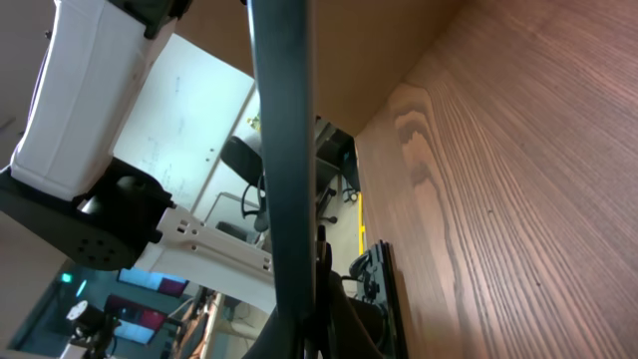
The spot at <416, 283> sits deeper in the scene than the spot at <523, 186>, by 3.6 inches.
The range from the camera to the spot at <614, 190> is 11.6 inches.
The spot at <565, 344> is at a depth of 11.1 inches.
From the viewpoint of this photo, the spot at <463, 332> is 14.6 inches away.
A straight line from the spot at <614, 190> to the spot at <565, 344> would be 5.7 inches long.
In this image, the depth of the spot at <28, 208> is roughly 10.3 inches.
